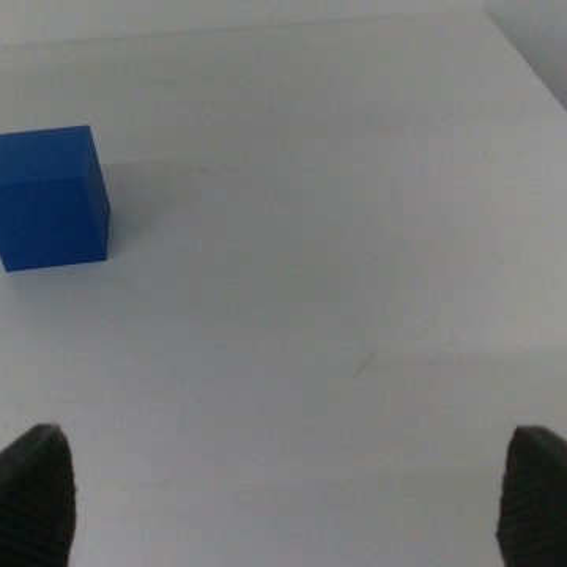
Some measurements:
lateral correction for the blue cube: 4.2 in to the left
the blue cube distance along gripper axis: 9.2 in
